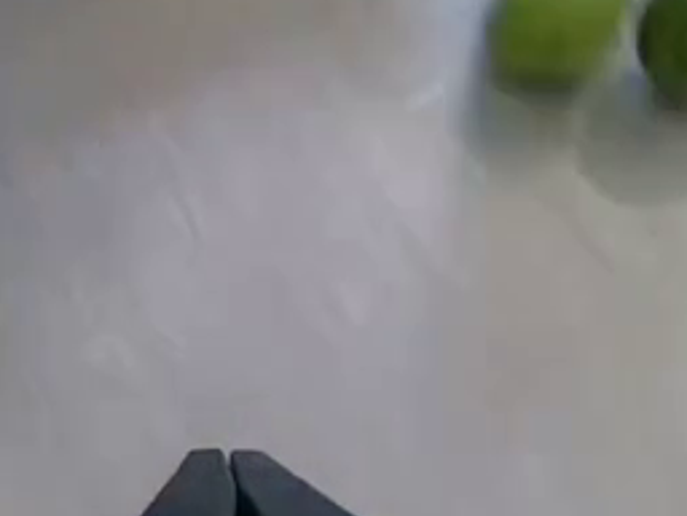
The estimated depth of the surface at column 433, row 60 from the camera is 0.314 metres.
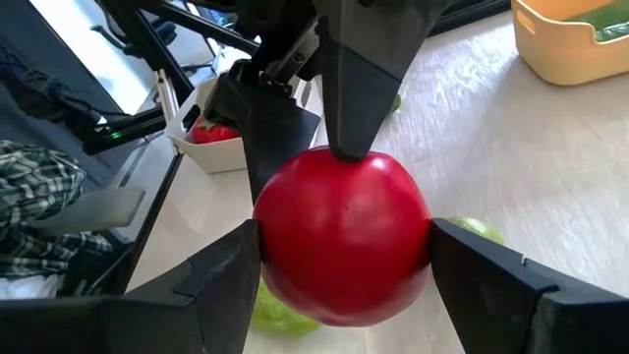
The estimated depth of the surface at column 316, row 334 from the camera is 0.259 metres.
